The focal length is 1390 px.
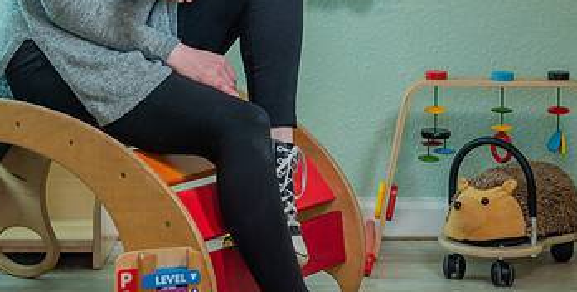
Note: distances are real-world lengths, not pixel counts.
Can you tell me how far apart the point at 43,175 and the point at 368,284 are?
26.4 inches

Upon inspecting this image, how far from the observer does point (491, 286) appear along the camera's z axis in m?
2.75

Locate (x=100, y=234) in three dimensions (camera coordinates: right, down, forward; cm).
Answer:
(-39, 18, 288)

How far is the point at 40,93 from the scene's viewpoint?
7.04 feet

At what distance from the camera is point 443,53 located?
10.3ft

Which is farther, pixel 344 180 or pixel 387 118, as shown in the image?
pixel 387 118

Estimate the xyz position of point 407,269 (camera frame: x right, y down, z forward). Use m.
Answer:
(0.25, 0.26, 2.88)

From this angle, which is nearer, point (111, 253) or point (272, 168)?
point (272, 168)

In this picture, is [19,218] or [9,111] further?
[19,218]

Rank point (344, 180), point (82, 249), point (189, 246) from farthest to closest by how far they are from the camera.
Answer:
point (82, 249) > point (344, 180) > point (189, 246)

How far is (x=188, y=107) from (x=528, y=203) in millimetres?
993

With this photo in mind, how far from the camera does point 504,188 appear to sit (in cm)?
279

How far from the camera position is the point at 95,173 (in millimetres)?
2044

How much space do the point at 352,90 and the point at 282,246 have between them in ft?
3.90

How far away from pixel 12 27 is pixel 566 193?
4.22 feet

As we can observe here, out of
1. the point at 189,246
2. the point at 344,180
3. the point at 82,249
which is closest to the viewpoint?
the point at 189,246

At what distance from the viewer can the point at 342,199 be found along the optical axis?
2418 mm

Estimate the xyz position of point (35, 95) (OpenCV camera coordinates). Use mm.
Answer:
(-393, -79, 2152)

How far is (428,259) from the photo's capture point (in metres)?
2.99

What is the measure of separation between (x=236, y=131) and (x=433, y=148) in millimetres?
1215

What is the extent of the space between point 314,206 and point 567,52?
99 centimetres

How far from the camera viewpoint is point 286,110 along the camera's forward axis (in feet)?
7.07

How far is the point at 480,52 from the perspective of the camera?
3128 millimetres
